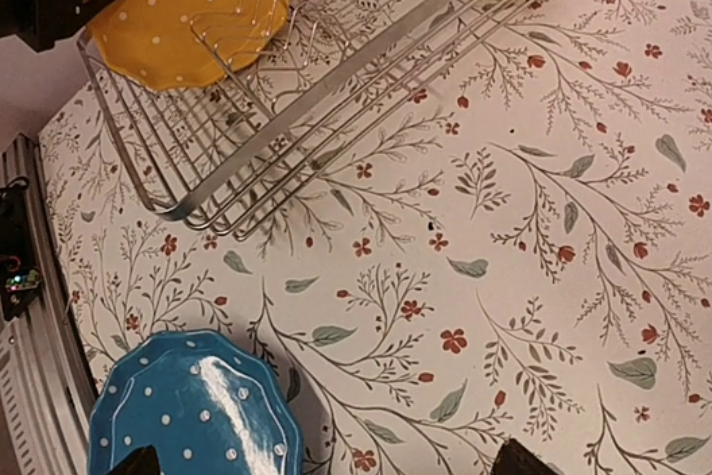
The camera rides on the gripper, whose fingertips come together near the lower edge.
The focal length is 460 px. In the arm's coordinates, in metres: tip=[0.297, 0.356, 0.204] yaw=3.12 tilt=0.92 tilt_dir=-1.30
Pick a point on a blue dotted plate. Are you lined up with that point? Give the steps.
Blue dotted plate: pixel (196, 441)
Spot straight below the gripper: (437, 441)
Gap right in the image ~ -0.171 m
Gap up in the image ~ 0.000 m
Image right, in the arm's axes = (cos(yaw), sin(yaw)) = (cos(3.12), sin(3.12)) = (-1.000, 0.022)
Image up, in the arm's axes = (-sin(yaw), cos(yaw)) = (-0.022, -1.000)
Move = gap right * image right + gap up * image up = -0.171 * (-1.000, 0.022) + 0.000 * (-0.022, -1.000) = (0.171, -0.004) m
Goal = tip + move = (0.297, 0.356) + (0.171, -0.004) = (0.468, 0.352) m
Distance to move = sqrt(0.171**2 + (-0.004)**2) = 0.171 m
Lined up (within 0.02 m)? 0.171 >= 0.02, so no
